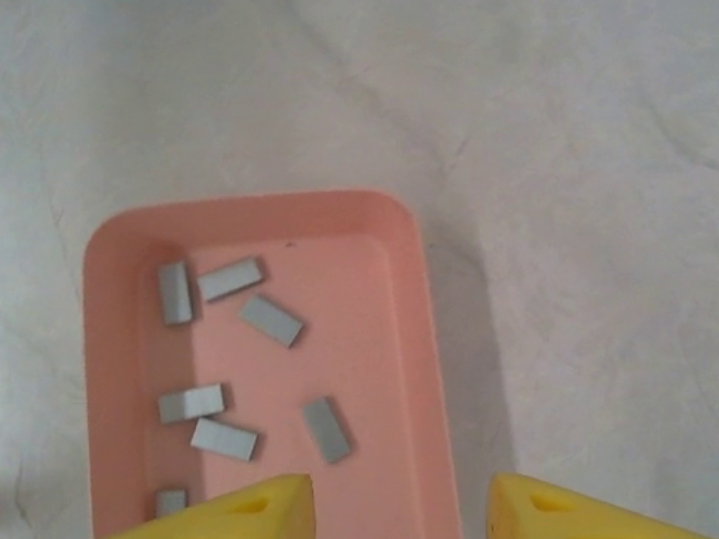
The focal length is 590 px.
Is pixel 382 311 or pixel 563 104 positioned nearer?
pixel 382 311

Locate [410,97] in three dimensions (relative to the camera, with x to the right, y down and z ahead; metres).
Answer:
(0.026, -0.087, 0.297)

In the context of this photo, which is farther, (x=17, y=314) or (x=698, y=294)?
(x=698, y=294)

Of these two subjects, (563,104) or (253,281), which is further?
(563,104)

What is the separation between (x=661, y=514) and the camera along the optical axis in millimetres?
260

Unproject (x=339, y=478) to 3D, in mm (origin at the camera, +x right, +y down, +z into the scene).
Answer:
(-9, 92, 253)

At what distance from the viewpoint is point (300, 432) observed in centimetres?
25.6

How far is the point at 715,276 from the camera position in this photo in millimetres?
287

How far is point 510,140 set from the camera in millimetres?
296

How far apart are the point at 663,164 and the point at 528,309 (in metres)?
0.110

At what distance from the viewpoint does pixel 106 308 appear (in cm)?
23.7

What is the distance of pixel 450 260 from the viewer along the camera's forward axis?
0.919 feet

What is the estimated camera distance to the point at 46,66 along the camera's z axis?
28.8cm

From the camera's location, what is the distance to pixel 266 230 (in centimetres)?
26.4

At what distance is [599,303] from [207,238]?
0.619ft

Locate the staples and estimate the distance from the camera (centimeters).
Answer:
[271, 319], 26.0 centimeters

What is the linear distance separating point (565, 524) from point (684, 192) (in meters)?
0.278

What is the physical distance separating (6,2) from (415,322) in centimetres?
25.1
